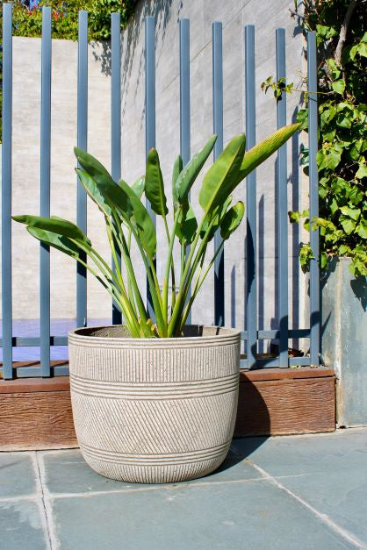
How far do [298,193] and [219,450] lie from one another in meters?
1.40

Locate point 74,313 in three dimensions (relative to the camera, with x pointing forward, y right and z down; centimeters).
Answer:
(813, -140, 49)

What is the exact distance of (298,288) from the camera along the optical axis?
314 cm

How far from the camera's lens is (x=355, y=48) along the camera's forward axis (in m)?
2.90

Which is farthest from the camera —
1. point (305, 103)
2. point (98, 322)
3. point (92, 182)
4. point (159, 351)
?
point (98, 322)

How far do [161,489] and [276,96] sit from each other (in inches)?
72.8

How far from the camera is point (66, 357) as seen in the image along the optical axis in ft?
16.2

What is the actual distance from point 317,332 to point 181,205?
109 centimetres

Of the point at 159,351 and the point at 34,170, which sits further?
the point at 34,170

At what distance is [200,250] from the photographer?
2.47 metres

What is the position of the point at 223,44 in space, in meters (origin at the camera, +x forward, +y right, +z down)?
(4.01, 0.25, -1.46)

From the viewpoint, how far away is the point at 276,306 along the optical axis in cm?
329

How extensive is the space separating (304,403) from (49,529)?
4.66 ft

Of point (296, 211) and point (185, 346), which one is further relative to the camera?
point (296, 211)

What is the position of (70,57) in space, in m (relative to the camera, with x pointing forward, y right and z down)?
(8.30, -1.47, -2.84)

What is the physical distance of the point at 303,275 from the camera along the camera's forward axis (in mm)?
3125

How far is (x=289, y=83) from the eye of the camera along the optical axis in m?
3.15

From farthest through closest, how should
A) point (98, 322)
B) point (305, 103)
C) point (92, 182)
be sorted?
1. point (98, 322)
2. point (305, 103)
3. point (92, 182)

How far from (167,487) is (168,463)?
0.09m

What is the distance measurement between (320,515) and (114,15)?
86.8 inches

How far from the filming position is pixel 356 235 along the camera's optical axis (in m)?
3.03

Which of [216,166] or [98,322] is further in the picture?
[98,322]

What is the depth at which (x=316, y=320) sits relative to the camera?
2.99 m
